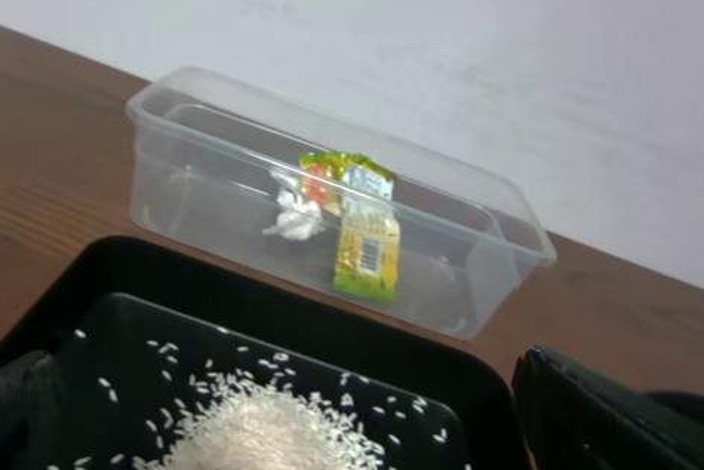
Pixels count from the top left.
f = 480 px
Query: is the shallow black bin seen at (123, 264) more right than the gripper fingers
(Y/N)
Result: N.
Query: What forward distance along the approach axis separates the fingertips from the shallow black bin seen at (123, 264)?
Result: 0.185 meters in the pointing direction.
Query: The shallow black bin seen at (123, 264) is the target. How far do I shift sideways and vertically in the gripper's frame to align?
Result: You'd move 0.105 meters left and 0.096 meters down.
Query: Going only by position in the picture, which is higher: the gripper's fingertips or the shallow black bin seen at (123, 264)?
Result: In the picture, the shallow black bin seen at (123, 264) appears higher than the gripper's fingertips.
